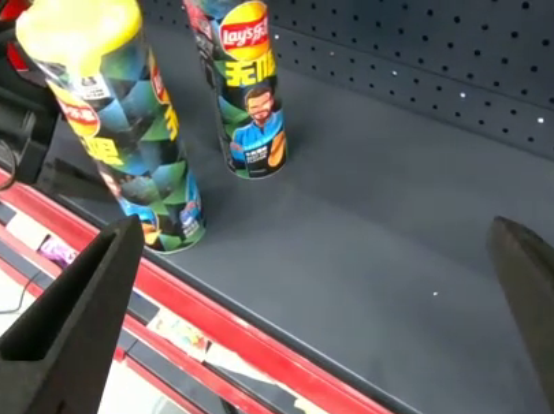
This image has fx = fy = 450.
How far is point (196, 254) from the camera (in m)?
0.404
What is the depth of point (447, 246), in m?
0.387
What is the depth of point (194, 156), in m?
0.473
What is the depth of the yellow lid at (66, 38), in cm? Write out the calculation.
True size ≈ 5.9 cm
Edges: (18, 38), (130, 38)
Apparent size = 130 − 18 = 112 px
Distance from the camera = focal length × true size ÷ apparent size = 450 × 5.9 ÷ 112 = 23.7 cm
